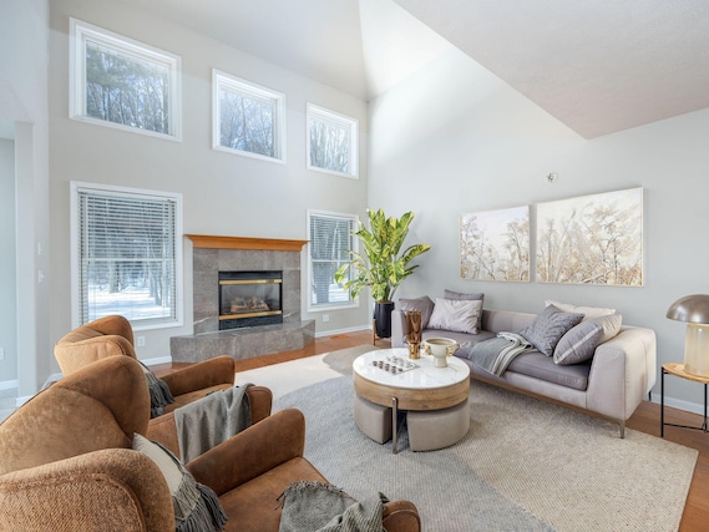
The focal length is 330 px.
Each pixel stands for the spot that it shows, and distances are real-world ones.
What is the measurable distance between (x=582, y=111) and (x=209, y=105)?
15.1 ft

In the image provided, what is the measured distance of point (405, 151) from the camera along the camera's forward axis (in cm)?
580

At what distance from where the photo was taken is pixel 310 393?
3.32 meters

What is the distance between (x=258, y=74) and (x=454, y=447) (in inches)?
221

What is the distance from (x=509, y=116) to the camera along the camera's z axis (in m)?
4.28

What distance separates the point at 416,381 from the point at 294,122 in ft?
15.8

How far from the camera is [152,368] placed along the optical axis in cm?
427

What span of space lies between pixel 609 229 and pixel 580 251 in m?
0.34

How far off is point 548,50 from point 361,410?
9.01ft

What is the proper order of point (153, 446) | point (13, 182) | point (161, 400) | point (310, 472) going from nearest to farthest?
point (153, 446)
point (310, 472)
point (161, 400)
point (13, 182)

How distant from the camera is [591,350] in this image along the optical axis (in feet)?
8.66

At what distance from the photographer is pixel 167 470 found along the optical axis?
3.31ft

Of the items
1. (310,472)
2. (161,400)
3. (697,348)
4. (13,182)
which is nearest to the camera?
(310,472)

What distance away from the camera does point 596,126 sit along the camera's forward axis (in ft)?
10.5

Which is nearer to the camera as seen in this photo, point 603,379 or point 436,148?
point 603,379

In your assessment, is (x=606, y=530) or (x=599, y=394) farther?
(x=599, y=394)

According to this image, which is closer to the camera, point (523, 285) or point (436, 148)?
point (523, 285)

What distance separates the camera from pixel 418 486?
194cm

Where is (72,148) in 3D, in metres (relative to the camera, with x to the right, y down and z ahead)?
(-3.26, -1.36, 3.88)

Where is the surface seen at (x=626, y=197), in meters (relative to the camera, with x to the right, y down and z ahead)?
(2.69, -0.68, 3.27)

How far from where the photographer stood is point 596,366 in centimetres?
253

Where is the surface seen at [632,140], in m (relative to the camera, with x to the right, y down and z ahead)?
(2.73, -1.24, 3.25)

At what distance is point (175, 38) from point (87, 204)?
2.53 meters
